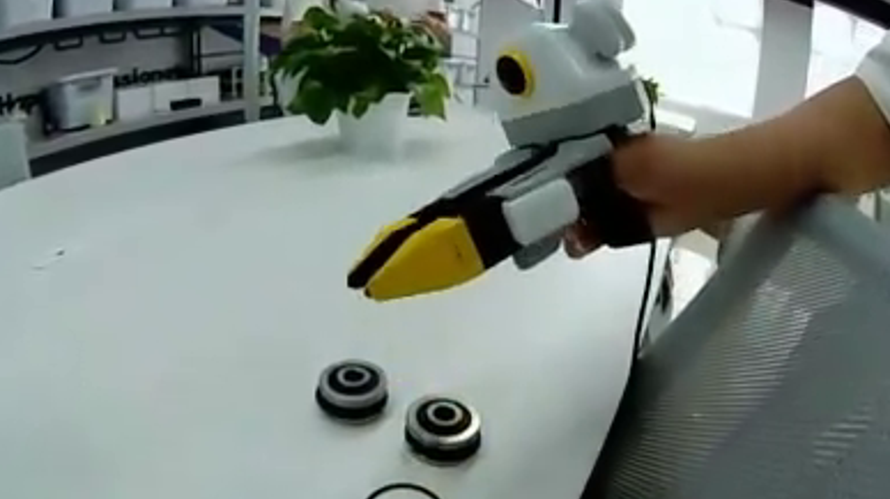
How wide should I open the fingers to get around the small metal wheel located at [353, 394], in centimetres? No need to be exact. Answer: 4
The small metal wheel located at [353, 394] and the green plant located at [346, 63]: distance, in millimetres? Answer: 762
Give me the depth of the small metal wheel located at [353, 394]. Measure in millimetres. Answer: 277
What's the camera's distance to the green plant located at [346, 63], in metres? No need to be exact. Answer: 0.83
